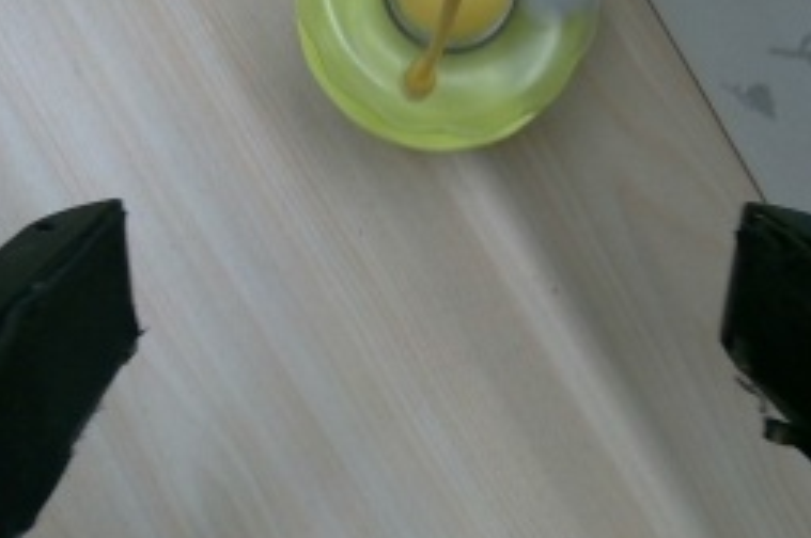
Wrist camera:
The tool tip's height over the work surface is 13 centimeters.
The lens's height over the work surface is 24 centimeters.
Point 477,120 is 5 centimeters above the work surface.
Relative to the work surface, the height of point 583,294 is 0 centimeters.
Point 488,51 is 5 centimeters above the work surface.
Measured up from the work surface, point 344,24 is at 5 centimeters.
